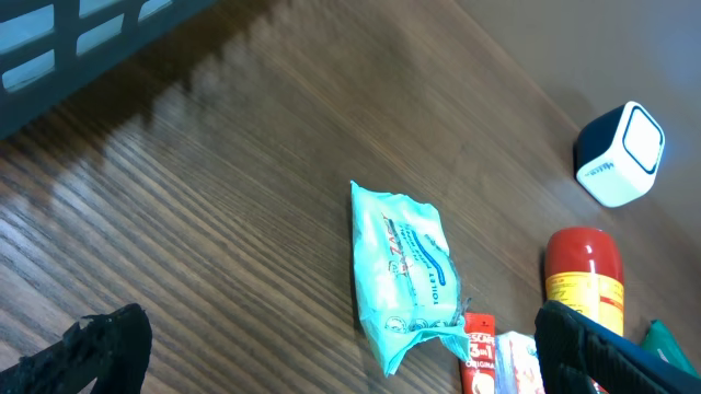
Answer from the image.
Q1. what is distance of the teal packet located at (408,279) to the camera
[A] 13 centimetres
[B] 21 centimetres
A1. B

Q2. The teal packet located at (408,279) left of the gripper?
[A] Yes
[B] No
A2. B

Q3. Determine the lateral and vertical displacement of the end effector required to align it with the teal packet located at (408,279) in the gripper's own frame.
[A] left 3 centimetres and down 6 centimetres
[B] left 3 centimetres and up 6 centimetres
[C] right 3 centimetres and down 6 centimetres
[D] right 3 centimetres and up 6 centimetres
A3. C

